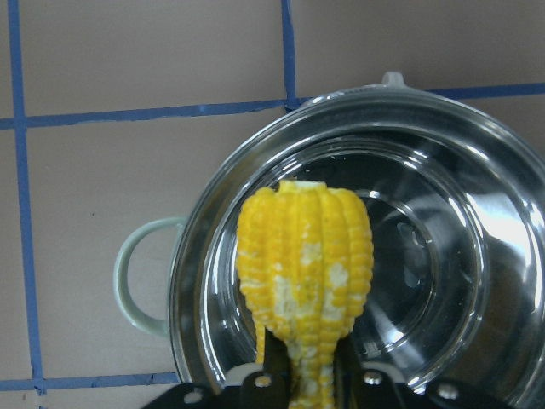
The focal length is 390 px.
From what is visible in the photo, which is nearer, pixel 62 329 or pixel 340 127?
pixel 340 127

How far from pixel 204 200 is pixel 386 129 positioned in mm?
98

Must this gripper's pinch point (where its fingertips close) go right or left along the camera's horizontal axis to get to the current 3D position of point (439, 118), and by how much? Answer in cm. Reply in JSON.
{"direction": "right", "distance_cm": 6.7}

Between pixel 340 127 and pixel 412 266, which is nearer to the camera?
pixel 340 127

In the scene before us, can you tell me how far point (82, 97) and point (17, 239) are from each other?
0.14 meters

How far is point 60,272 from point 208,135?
0.17m

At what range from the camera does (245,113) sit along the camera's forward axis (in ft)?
1.06

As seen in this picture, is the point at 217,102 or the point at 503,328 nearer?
the point at 503,328

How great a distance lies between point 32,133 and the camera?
0.33m

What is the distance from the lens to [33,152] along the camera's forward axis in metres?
0.33

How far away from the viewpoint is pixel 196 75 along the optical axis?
1.055 ft

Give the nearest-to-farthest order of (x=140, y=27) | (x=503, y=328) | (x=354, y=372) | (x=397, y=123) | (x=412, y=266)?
(x=354, y=372)
(x=397, y=123)
(x=503, y=328)
(x=412, y=266)
(x=140, y=27)

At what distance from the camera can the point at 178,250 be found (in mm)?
194

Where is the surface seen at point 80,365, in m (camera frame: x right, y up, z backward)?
(-0.170, -0.140, -0.341)

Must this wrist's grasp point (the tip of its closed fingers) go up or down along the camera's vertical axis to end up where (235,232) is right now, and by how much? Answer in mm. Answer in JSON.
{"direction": "up", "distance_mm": 44}

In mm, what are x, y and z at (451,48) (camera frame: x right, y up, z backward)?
(140, 124, -313)

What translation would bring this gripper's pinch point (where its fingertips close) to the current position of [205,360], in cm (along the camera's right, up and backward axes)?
(-4.7, -2.1, -3.8)

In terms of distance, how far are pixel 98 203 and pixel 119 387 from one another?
160mm

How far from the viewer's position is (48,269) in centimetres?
33.8

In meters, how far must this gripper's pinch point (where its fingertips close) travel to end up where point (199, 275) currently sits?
0.07

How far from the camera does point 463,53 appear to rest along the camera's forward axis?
0.31 m

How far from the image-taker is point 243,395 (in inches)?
4.21

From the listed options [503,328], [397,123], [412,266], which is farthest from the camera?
[412,266]

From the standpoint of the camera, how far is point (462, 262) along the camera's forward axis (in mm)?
271

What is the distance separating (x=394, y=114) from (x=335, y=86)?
5.34 inches

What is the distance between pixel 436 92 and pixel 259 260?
248 millimetres

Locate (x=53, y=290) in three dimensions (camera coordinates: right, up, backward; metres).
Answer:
(-0.192, -0.075, -0.339)
